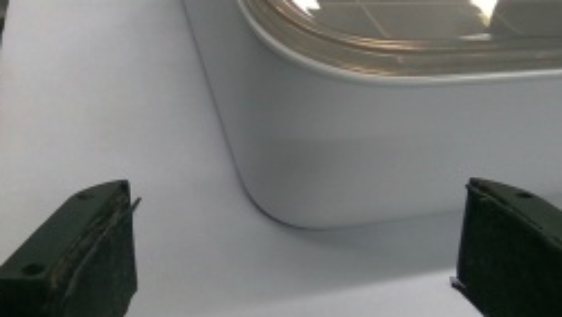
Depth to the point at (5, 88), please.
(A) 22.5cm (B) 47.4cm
(A)
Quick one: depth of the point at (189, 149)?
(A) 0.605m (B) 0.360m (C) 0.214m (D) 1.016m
(C)
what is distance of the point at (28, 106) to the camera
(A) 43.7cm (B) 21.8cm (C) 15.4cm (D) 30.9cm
(B)
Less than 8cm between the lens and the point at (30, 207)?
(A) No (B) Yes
(A)
